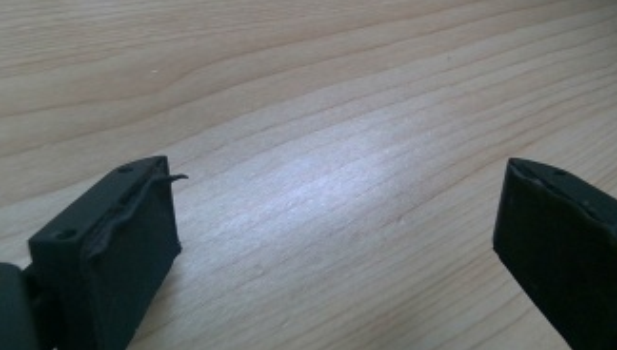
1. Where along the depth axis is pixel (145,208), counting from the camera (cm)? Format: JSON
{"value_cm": 8.2}
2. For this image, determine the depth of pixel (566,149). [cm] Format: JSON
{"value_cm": 17.4}
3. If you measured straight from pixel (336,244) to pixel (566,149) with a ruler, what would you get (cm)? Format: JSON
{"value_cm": 11.7}
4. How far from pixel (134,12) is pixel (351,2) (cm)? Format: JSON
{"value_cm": 8.7}
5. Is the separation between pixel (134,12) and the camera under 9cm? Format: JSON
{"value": false}
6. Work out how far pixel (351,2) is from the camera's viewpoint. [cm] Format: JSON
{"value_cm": 17.7}
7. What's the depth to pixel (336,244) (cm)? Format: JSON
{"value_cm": 12.4}
